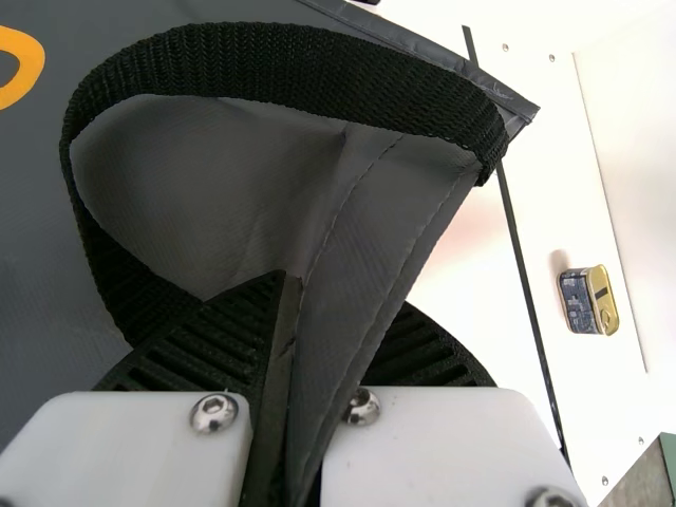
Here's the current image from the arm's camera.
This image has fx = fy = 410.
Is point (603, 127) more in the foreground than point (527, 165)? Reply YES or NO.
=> NO
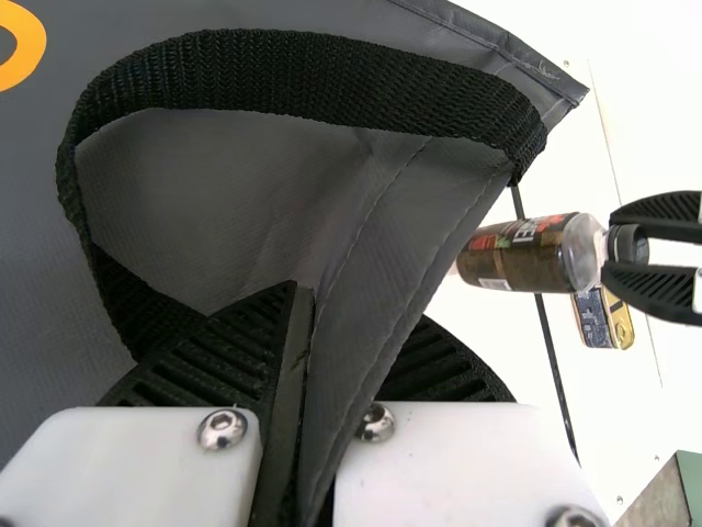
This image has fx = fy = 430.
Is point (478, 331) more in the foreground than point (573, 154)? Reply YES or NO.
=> YES
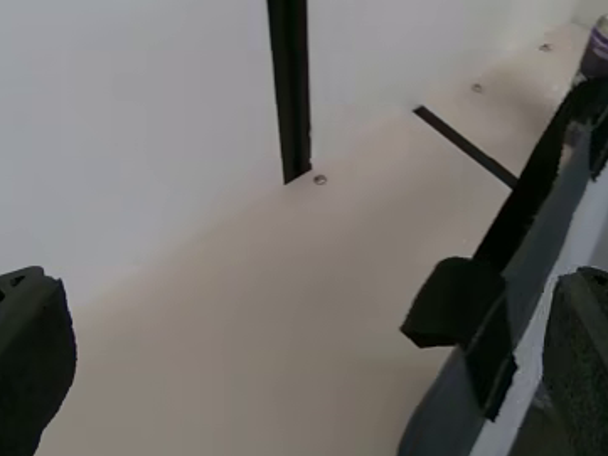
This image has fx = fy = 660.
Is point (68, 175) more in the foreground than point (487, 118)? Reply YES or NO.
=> YES
